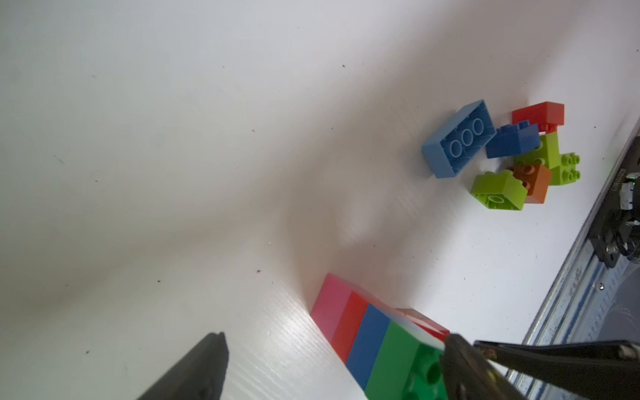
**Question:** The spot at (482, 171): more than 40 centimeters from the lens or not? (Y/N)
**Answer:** N

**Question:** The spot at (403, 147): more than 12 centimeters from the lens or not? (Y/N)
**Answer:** Y

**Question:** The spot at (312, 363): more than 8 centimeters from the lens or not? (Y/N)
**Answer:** Y

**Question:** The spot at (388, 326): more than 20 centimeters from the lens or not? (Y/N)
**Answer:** N

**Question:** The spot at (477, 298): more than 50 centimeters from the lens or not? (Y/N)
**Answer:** N

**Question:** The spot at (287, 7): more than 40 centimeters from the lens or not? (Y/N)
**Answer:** N

